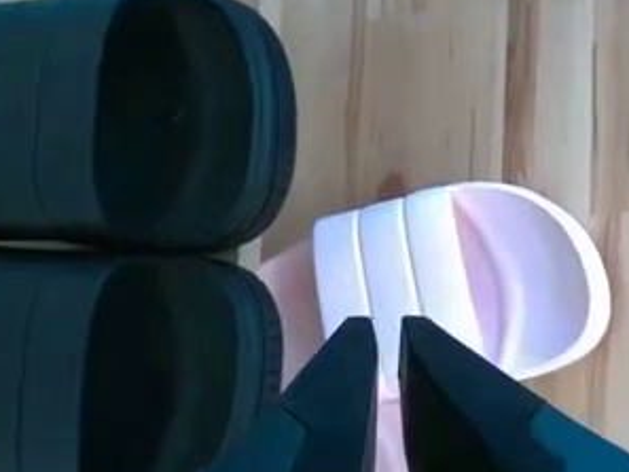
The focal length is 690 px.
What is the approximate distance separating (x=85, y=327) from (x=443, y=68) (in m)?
0.243

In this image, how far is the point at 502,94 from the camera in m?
0.355

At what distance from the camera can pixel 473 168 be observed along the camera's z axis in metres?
0.360

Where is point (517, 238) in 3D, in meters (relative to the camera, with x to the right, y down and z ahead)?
(0.095, 0.001, 0.319)

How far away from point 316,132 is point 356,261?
126 millimetres

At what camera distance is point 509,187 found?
32.5cm

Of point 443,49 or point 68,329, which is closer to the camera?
point 68,329

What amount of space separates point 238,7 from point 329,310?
15.0 centimetres

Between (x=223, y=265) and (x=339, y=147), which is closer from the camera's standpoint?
(x=223, y=265)

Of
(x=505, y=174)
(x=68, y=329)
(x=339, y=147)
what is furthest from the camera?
(x=339, y=147)

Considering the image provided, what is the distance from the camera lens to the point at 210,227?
8.90 inches

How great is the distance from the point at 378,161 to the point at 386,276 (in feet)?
0.323

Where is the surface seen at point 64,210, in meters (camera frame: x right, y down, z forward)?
(-0.084, -0.009, 0.232)

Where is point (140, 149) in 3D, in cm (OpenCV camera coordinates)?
(-6.0, -3.0, 23.9)

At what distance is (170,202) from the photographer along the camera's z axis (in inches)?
9.35

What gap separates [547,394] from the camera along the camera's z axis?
1.074 feet

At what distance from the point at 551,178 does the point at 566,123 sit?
2.8 cm

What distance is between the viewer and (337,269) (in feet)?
1.070

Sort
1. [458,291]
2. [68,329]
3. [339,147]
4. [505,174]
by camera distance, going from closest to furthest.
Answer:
1. [68,329]
2. [458,291]
3. [505,174]
4. [339,147]

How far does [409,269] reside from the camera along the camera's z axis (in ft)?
1.040

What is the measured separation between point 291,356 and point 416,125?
0.148 metres

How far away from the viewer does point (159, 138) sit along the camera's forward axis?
9.62 inches
